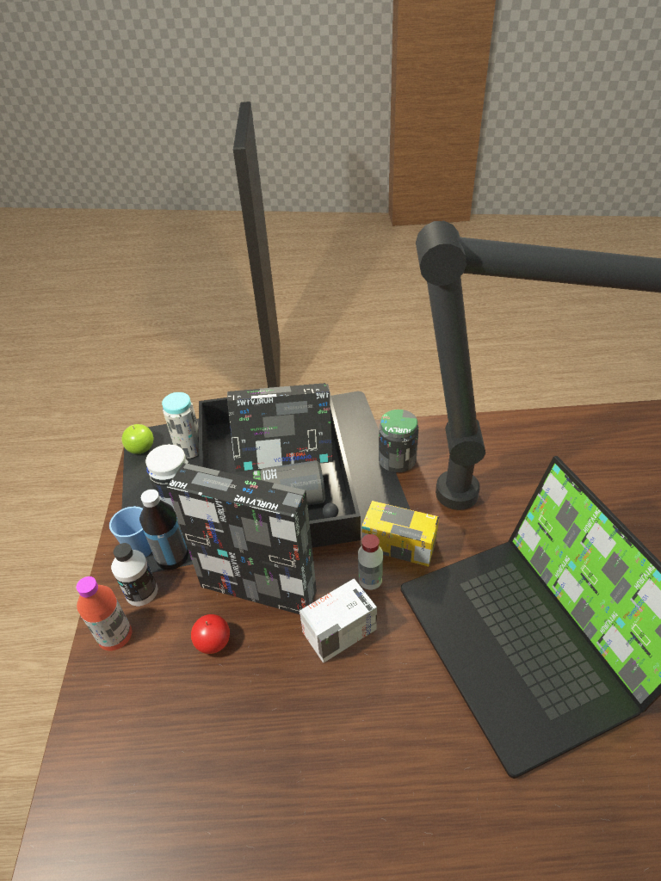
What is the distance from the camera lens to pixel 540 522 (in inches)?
43.30

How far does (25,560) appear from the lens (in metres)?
2.14

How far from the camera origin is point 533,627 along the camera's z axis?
105.6 cm

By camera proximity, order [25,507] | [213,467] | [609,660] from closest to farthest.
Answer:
[609,660] → [213,467] → [25,507]

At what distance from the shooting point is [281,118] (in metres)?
3.65

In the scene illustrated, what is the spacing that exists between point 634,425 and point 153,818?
4.014 ft

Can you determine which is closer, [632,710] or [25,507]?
[632,710]

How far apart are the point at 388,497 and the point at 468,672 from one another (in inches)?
15.64

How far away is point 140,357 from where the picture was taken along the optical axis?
2.96 meters

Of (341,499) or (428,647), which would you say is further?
(341,499)

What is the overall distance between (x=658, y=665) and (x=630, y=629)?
0.06 meters

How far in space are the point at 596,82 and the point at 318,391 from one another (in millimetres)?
3124

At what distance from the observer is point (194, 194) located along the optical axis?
4.04m

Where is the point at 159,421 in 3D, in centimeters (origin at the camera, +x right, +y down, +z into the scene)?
(-72.2, -8.2, 262.8)

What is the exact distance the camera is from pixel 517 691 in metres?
0.98

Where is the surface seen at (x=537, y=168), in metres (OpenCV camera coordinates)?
(1.219, -1.605, 3.664)

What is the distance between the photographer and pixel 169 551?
3.774 ft
